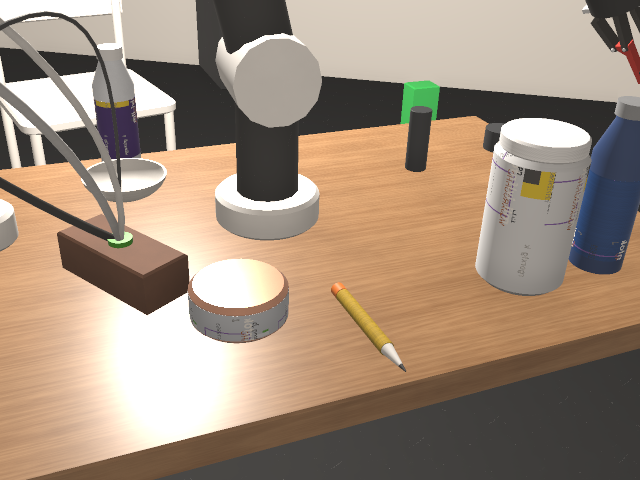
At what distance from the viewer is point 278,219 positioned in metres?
0.72

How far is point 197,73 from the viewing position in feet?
12.85

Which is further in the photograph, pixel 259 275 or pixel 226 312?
pixel 259 275

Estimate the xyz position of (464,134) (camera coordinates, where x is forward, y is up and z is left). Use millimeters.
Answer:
(1022, 152, -209)

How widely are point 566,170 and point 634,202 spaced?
0.11 meters

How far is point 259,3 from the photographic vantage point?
63.2 centimetres

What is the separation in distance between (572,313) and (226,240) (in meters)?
0.34

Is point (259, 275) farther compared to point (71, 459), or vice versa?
point (259, 275)

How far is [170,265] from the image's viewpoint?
610mm

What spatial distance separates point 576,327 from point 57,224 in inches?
20.72

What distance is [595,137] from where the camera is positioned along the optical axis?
3.23m

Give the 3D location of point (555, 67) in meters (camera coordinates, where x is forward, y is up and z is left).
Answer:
(3.675, 0.897, -1.224)

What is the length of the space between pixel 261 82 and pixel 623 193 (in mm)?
349

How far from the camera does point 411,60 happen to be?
12.490 ft

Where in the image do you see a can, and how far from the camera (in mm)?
(238, 300), 573 mm

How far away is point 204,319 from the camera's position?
573 mm

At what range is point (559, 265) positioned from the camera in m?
0.64

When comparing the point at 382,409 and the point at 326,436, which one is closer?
the point at 382,409
